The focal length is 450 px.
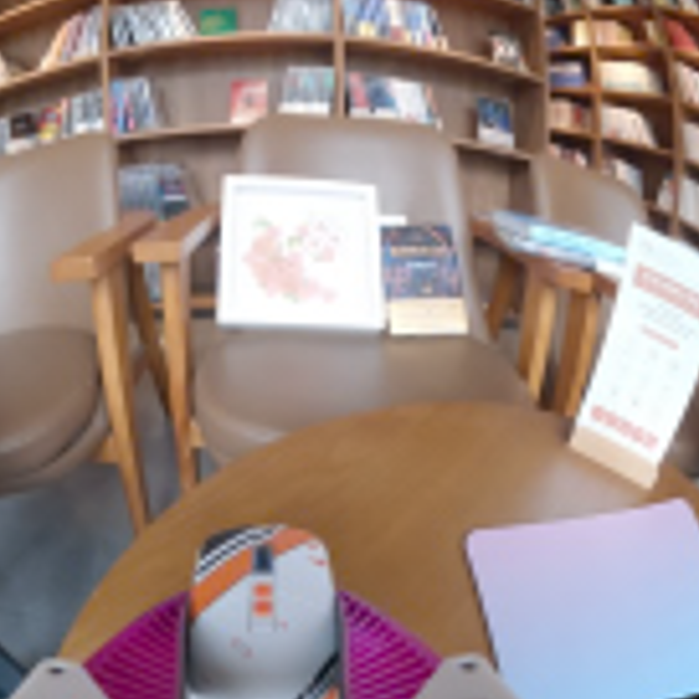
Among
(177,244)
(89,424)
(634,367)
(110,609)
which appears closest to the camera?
(110,609)

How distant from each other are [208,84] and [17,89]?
83.0 centimetres

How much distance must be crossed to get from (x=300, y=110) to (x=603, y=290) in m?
1.288

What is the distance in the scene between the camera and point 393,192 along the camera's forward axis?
0.858 m

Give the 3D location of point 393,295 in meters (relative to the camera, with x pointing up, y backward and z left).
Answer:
(0.098, -0.801, -0.080)

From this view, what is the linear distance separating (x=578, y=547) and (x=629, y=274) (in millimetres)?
219

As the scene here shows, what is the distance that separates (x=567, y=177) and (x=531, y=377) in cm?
53.7

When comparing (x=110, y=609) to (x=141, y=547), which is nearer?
(x=110, y=609)

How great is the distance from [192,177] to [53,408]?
4.939 ft

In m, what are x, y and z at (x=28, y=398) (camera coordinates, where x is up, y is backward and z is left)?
(-0.055, -0.527, 0.458)

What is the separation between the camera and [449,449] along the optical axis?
14.30 inches

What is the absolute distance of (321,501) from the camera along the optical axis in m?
0.298

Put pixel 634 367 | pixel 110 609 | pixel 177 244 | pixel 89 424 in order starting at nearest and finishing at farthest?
pixel 110 609 < pixel 634 367 < pixel 177 244 < pixel 89 424

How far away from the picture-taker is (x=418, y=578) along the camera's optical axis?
0.248 m

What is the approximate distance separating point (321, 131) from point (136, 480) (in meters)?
0.749

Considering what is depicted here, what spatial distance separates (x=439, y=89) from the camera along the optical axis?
1725 mm

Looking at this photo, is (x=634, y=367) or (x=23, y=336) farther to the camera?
(x=23, y=336)

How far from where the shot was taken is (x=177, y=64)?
150.3 cm

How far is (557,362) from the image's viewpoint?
2.801 ft

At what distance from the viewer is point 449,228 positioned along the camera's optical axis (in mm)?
854

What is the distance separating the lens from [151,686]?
0.249ft

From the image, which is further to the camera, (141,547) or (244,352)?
(244,352)

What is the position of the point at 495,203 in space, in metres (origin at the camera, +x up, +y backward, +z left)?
(0.720, -2.016, -0.724)
